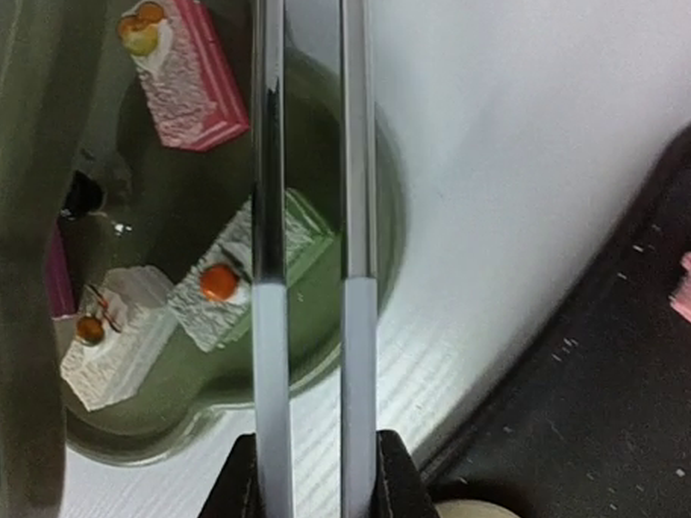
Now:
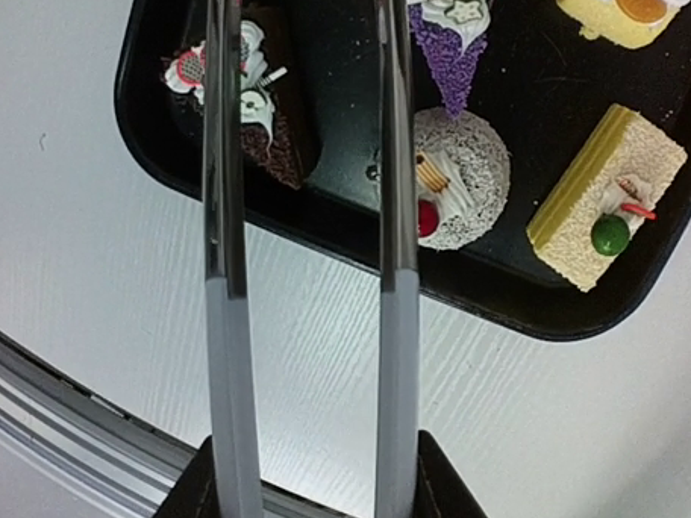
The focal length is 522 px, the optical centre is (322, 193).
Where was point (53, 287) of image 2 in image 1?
out of view
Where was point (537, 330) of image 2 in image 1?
out of view
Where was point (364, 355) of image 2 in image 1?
out of view
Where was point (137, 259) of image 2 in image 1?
out of view
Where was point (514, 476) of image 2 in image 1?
out of view
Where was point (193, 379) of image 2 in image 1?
out of view
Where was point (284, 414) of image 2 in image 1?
out of view
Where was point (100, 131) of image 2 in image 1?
out of view
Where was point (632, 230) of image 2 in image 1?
out of view
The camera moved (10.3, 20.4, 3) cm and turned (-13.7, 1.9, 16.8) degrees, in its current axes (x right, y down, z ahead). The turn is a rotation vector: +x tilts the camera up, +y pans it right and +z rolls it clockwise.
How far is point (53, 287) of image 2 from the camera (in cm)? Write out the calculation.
In image 1: out of view, so can't triangulate
Estimated depth ≈ 28.9 cm
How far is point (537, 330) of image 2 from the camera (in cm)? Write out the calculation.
In image 1: out of view, so can't triangulate
Estimated depth ≈ 19.7 cm
